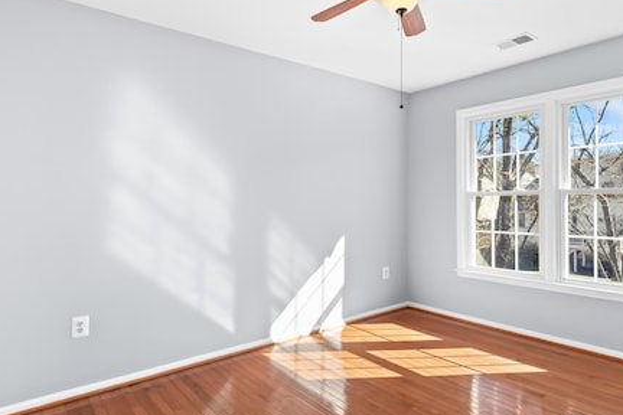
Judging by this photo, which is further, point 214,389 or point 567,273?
point 567,273

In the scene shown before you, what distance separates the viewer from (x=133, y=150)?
300 cm

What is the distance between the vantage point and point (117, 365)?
9.87 feet

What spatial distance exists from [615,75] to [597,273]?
63.5 inches

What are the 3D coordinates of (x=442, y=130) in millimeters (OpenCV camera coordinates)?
(1449, -856, 4434)

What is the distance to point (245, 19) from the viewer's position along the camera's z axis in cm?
293

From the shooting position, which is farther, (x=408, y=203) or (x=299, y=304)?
(x=408, y=203)

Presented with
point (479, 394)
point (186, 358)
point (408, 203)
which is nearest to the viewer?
point (479, 394)

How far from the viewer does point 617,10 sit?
103 inches

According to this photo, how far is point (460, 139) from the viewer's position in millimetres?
4232

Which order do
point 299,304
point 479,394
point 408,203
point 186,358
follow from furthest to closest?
point 408,203 > point 299,304 > point 186,358 > point 479,394

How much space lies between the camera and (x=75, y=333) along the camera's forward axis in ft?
9.32

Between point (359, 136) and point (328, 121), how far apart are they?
46 centimetres

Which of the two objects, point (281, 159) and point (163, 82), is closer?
point (163, 82)

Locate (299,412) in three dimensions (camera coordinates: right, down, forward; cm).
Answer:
(-6, 120, 255)

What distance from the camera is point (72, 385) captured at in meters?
2.84

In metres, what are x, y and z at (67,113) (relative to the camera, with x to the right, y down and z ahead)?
(-1.55, -0.62, 2.76)

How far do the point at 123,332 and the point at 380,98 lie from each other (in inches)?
130

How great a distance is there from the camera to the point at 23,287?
2.66 meters

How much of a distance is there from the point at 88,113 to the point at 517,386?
3.39m

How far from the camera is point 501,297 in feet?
12.9

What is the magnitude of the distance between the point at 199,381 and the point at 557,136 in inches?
137

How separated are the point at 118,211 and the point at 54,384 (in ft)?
3.64
